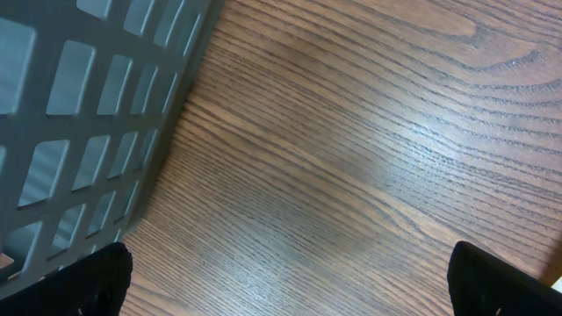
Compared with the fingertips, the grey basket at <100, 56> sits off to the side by 78 millimetres to the left.
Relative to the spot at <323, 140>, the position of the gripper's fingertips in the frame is lower.
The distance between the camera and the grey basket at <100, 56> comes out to 122 millimetres.
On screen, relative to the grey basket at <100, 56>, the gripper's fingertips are lower.
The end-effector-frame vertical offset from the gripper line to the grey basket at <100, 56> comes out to 58 millimetres up.
